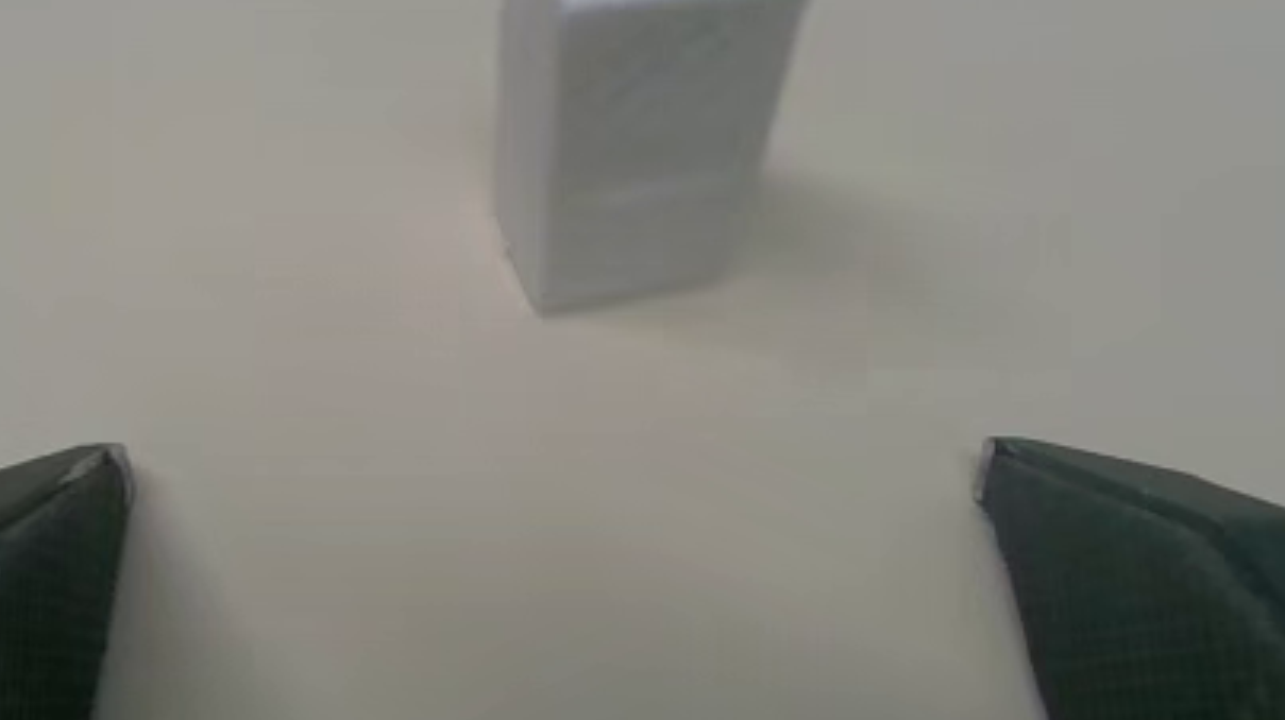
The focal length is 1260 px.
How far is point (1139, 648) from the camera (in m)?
0.077
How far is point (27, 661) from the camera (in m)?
0.076
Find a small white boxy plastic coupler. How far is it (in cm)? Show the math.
Location: (652, 81)
Edges: (499, 81), (780, 94)
Size in the image = √((780 − 499)² + (94 − 81)²) = 281 px
True size ≈ 2.3 cm
Depth = focal length × true size / size in the image = 1260 × 2.3 / 281 = 10.3 cm
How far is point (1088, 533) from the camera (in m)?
0.084
